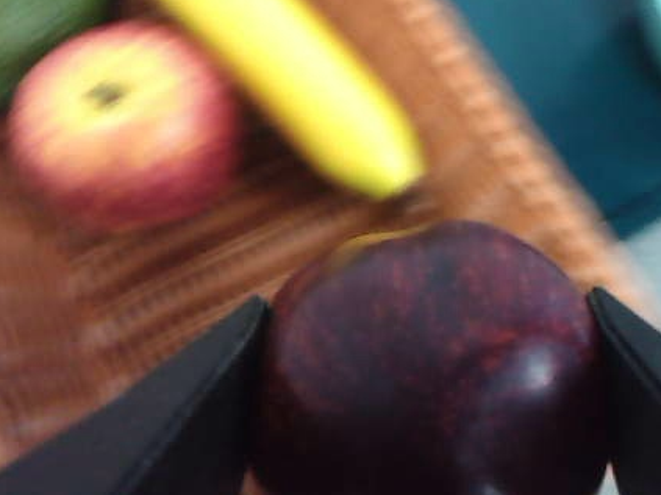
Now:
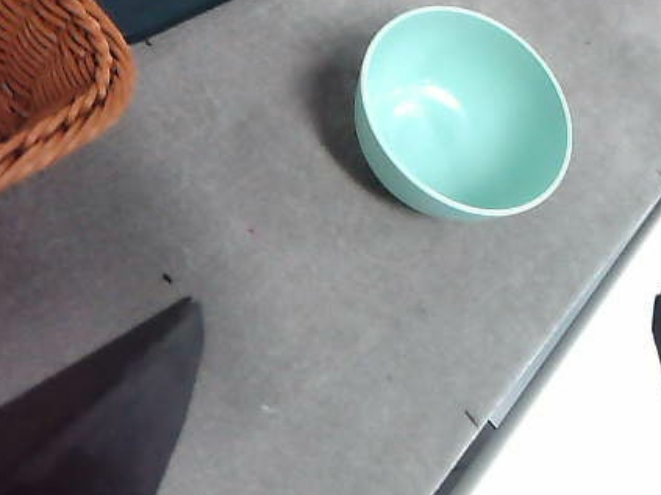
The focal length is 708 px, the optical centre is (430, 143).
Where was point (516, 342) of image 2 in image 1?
out of view
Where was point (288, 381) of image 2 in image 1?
out of view
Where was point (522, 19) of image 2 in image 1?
out of view
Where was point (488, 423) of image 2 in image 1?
out of view
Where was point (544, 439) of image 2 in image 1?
out of view
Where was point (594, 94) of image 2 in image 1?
out of view
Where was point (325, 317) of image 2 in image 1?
out of view
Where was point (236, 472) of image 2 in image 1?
out of view
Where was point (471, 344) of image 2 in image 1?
out of view
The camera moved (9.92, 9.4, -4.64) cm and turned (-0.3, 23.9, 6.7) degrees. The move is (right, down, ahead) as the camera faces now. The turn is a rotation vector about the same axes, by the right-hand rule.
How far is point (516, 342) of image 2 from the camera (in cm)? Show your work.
Match in image 1: out of view, so can't triangulate
Depth ≈ 37.8 cm
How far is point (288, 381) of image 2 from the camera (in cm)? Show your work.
Match in image 1: out of view, so can't triangulate
Depth ≈ 32.0 cm
